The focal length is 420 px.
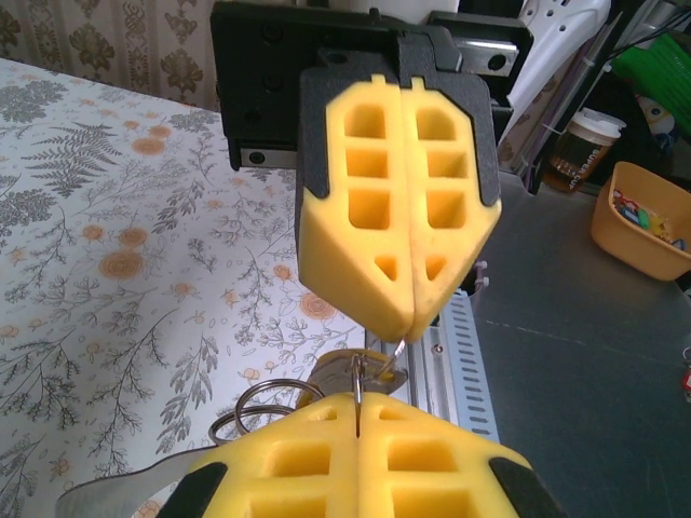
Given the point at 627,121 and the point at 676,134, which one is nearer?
the point at 627,121

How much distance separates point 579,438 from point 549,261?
274 millimetres

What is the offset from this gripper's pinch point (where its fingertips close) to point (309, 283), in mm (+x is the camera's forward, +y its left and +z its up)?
(21, 13, 28)

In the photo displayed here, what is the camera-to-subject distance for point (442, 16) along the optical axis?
0.13 m

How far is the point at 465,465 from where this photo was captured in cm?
6.3

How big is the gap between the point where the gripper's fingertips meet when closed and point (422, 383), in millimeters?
341

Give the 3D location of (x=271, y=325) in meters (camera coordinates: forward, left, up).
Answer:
(0.417, 0.077, -0.065)

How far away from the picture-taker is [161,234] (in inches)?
18.19

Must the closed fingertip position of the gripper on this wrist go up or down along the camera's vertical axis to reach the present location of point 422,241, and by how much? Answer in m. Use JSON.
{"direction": "up", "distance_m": 0.039}

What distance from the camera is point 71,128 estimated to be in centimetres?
54.9

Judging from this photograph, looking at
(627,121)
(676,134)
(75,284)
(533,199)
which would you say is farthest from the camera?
(676,134)

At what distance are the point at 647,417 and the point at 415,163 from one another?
20.10 inches

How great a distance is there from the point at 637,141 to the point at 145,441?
117.9cm

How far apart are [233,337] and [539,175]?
2.023 ft

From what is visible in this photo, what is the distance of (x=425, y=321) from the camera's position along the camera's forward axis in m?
0.10

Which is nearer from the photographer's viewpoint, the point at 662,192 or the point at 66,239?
the point at 66,239

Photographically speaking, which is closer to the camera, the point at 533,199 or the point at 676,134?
the point at 533,199

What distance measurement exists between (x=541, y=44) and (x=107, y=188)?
48.4 centimetres

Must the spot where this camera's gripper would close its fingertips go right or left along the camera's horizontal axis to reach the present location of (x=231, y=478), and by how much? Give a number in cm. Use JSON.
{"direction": "left", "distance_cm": 1.9}

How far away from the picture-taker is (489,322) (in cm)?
49.9

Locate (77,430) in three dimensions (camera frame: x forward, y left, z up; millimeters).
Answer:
(310, 202, -127)

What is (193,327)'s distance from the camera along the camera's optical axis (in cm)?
39.3

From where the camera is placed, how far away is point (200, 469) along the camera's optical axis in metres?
0.06

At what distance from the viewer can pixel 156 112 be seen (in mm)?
626

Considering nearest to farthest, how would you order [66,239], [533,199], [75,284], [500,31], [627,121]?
[500,31]
[75,284]
[66,239]
[533,199]
[627,121]

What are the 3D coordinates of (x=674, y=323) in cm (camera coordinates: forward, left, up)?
(58.9, -46.0, -9.0)
